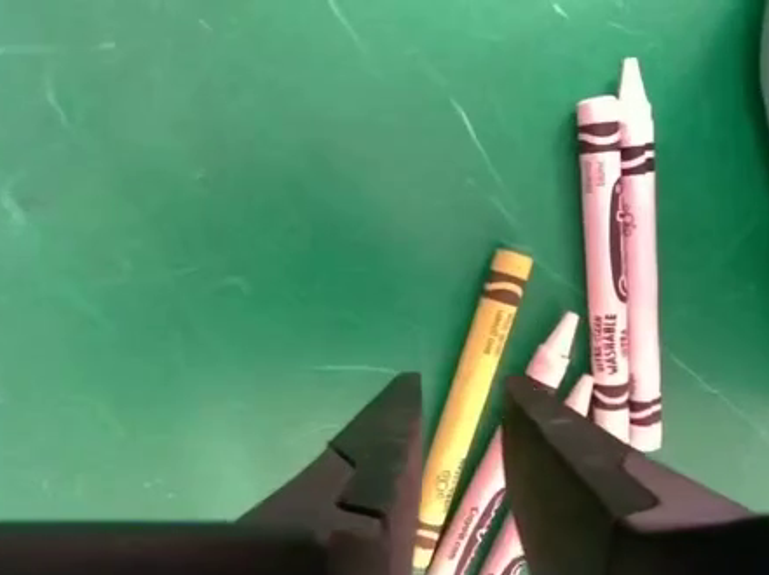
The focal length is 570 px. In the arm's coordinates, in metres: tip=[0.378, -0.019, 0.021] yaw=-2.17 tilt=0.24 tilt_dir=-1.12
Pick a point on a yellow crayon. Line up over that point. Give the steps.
Yellow crayon: pixel (501, 295)
Spot straight below the gripper: (450, 377)
Offset right in the picture: about 0.011 m
Offset up in the picture: about 0.019 m
Picture right, in the arm's axes = (cos(yaw), sin(yaw)) = (cos(-2.17), sin(-2.17)) = (-0.564, -0.826)
Picture up, in the arm's axes = (-sin(yaw), cos(yaw)) = (0.826, -0.564)
Move = offset right * picture right + offset up * picture up = 0.011 * (-0.564, -0.826) + 0.019 * (0.826, -0.564) = (0.009, -0.020) m
New position = tip + move = (0.378, -0.019) + (0.009, -0.020) = (0.387, -0.039) m
Distance to move = sqrt(0.009^2 + (-0.020)^2) = 0.022 m
Lined up before the move (within 0.02 m)? 0.022 >= 0.02, so no
